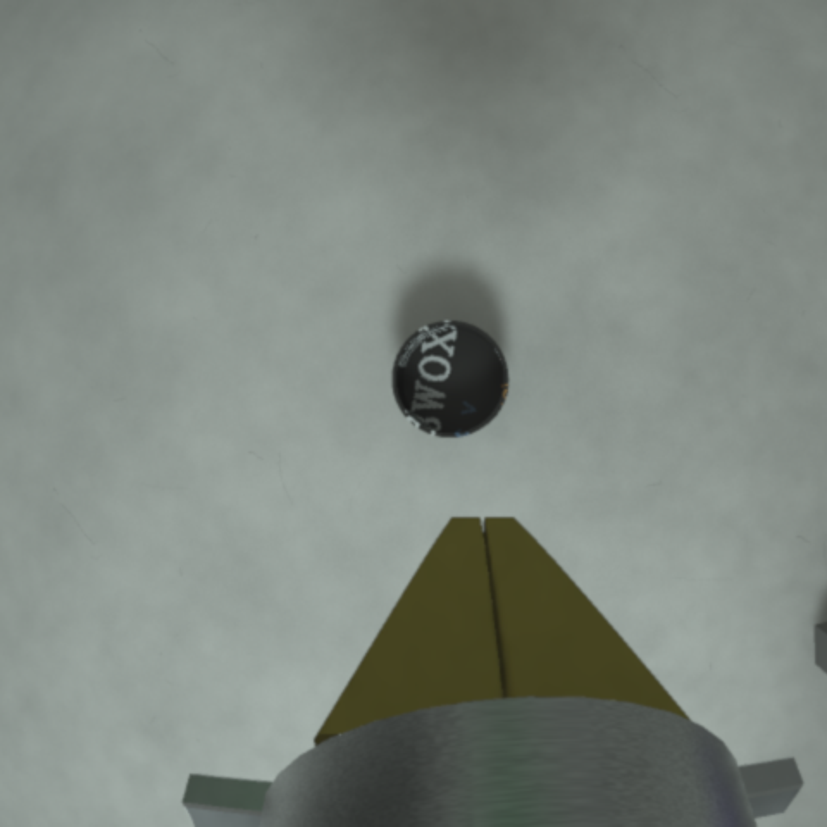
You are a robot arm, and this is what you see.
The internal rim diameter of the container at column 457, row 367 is 3 cm.
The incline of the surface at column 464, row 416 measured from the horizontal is 0°.
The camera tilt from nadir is 8°.
